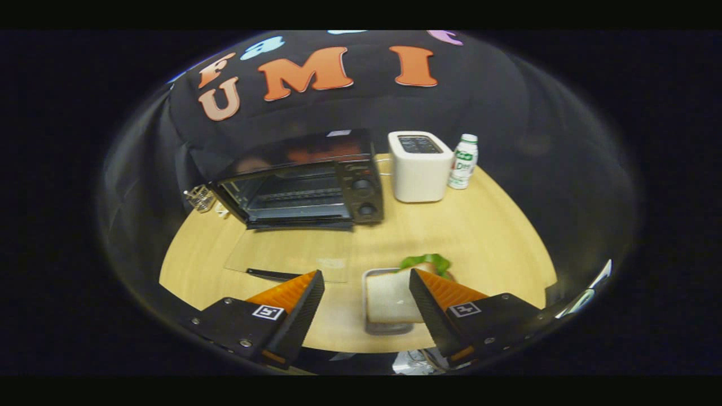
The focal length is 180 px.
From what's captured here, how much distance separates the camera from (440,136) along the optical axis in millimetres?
670

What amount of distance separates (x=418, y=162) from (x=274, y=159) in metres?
0.301

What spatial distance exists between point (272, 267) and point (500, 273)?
49.9 centimetres

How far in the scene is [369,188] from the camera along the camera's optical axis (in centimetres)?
30.5

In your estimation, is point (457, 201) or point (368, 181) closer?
point (368, 181)

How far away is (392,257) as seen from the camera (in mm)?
359

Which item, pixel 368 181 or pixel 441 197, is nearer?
pixel 368 181

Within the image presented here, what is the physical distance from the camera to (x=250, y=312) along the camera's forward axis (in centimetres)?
6.7

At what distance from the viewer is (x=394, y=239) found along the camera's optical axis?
0.394 m

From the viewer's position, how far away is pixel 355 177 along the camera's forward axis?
29.8 centimetres

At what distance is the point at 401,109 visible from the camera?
0.589m

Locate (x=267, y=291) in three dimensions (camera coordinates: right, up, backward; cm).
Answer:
(-6.7, -6.3, -10.1)

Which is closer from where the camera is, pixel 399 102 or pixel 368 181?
pixel 368 181

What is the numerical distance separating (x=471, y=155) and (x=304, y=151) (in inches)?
15.93

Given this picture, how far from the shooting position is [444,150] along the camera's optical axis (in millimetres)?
366

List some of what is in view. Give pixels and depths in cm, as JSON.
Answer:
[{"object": "small white bottle", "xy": [463, 161], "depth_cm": 42.4}, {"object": "black toaster oven", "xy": [304, 180], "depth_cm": 55.3}, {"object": "small grey tray", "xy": [388, 329], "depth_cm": 25.1}, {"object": "white toaster", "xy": [420, 166], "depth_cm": 37.2}, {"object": "wooden table", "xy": [485, 237], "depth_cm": 35.7}, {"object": "dark handle", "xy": [270, 274], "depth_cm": 34.3}]

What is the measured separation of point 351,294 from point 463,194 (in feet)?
1.374

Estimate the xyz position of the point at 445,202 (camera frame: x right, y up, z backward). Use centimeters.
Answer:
(21.3, 2.4, -46.1)
